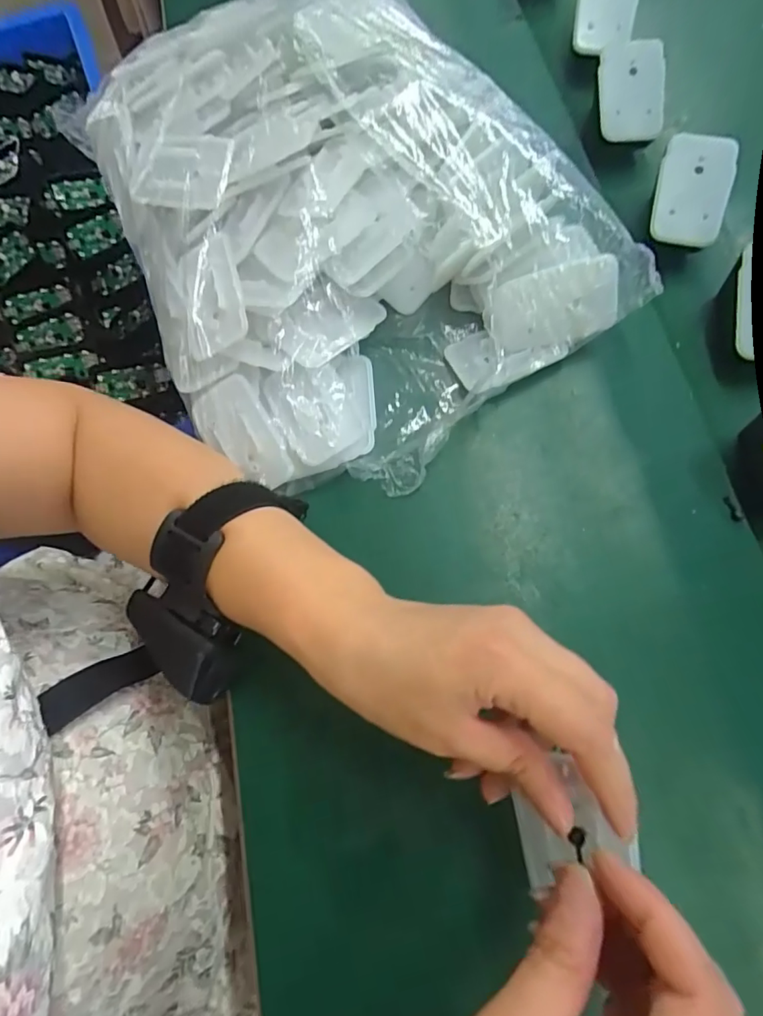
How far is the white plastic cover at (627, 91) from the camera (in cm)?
35.7
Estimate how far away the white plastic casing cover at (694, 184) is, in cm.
32.5
